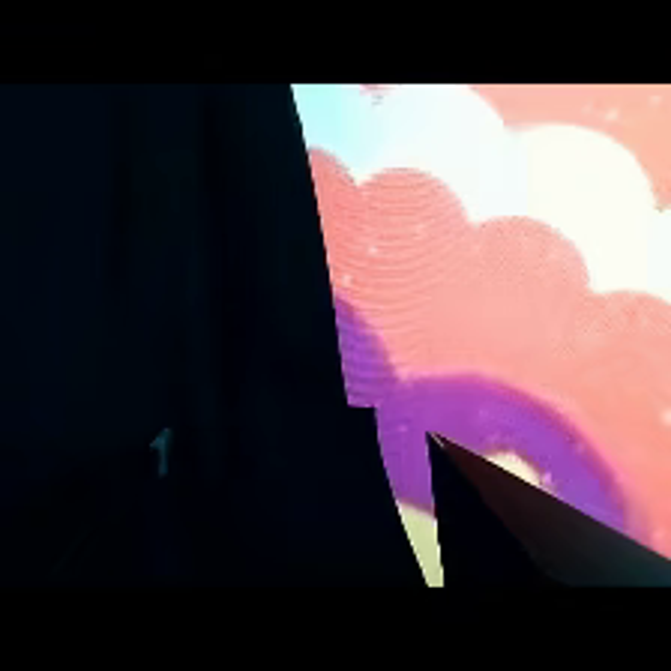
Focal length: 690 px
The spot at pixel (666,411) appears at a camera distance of 17 cm.
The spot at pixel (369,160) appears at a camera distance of 20 cm.
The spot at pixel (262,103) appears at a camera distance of 21 cm.
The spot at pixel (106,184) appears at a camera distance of 23 cm.
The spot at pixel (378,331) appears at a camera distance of 20 cm.
